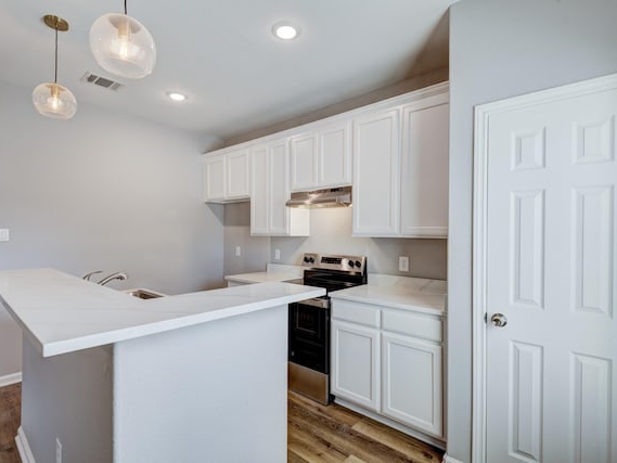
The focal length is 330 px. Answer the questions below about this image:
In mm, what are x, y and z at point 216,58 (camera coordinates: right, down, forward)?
(-663, -1244, 2353)

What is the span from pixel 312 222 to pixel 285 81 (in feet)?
4.42

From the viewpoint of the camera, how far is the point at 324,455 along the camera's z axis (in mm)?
1965

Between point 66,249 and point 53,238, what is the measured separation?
0.15 m

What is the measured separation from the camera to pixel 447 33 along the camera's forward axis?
6.74 ft

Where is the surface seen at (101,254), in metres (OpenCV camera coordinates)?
(-2.10, 0.23, 3.29)

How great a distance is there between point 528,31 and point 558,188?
0.77 m

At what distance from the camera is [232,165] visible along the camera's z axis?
12.3 ft

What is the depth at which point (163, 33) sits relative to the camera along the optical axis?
2051 mm

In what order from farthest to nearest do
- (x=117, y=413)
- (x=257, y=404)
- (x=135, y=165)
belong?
(x=135, y=165), (x=257, y=404), (x=117, y=413)

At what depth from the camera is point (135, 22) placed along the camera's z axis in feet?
4.17

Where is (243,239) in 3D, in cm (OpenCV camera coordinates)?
(-82, 10, 415)

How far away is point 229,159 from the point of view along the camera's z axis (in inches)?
149

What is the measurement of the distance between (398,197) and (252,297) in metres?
1.49

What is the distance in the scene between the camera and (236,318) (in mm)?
1356

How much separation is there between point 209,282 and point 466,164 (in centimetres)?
342

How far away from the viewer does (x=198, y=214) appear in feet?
13.5

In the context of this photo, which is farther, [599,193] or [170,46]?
[170,46]

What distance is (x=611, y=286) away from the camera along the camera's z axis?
4.73 feet

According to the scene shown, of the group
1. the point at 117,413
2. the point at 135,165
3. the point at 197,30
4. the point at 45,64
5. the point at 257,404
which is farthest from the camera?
the point at 135,165

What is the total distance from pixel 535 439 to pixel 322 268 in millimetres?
1985

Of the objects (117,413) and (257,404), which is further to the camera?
(257,404)

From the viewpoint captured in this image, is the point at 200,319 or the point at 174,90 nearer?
the point at 200,319
